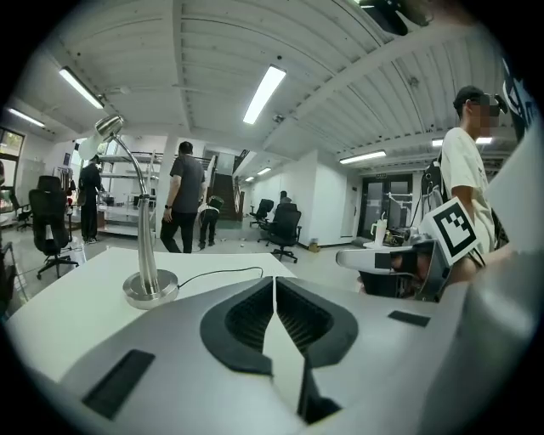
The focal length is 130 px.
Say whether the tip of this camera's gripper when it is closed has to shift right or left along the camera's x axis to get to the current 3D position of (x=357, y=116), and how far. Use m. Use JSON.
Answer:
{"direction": "right", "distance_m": 1.536}

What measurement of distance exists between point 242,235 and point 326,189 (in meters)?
2.678

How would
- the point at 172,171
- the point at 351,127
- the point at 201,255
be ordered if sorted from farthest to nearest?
the point at 351,127 > the point at 172,171 > the point at 201,255

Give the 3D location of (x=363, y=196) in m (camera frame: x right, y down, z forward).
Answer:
(3.471, -0.737, 4.284)

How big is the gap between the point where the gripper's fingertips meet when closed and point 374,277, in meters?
0.145

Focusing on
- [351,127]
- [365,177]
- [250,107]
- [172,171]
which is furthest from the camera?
[365,177]

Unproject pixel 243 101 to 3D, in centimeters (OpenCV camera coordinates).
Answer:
(-51.6, -203.5, 179.8)

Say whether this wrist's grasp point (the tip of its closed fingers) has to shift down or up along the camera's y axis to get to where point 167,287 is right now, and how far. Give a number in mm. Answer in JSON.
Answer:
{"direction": "down", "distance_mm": 123}

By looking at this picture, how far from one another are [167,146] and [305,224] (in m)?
4.083

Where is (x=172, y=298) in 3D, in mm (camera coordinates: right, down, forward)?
(-239, 197, 226)

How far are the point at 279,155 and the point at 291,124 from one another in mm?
1440

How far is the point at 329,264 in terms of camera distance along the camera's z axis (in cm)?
249.4

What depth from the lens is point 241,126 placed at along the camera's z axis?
2.581m

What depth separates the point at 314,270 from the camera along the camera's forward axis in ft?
7.186

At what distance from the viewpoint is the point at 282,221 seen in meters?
2.757

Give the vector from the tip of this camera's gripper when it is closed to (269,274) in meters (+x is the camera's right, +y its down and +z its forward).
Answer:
(-0.021, 0.168, 0.343)

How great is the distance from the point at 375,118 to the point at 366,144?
974mm

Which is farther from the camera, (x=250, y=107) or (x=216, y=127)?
(x=216, y=127)

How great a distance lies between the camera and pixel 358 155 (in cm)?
242.8

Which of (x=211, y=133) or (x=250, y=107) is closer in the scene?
(x=250, y=107)

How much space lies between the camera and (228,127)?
261.9cm

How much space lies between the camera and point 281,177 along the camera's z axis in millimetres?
4525

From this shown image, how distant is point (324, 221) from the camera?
136.26 inches

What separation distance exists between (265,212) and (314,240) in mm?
1918

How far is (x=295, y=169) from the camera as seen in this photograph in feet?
12.780

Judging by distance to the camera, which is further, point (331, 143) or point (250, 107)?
point (331, 143)

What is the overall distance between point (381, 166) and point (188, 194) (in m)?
5.154
